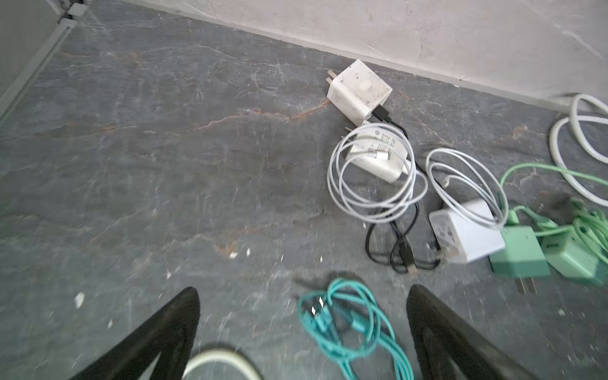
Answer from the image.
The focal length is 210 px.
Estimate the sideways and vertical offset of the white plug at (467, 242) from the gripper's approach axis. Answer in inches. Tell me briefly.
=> Move 6.3 in right and 2.2 in down.
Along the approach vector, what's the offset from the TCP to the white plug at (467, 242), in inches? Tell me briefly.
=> Roughly 3.7 in.
